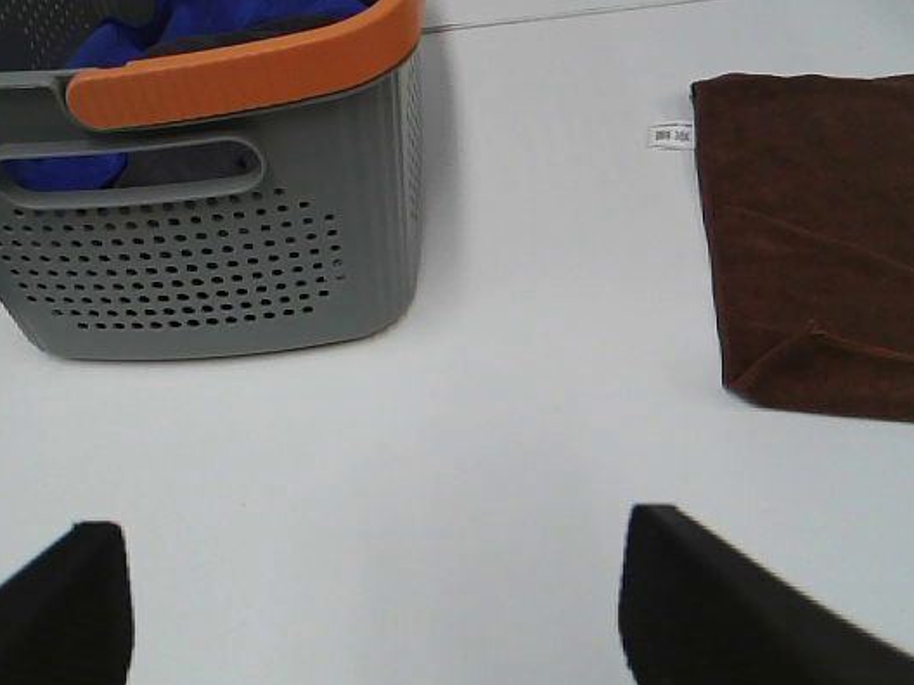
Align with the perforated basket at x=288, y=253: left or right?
Left for the perforated basket at x=288, y=253.
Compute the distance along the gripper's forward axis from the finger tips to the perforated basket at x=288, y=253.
Approx. 30.7 cm.
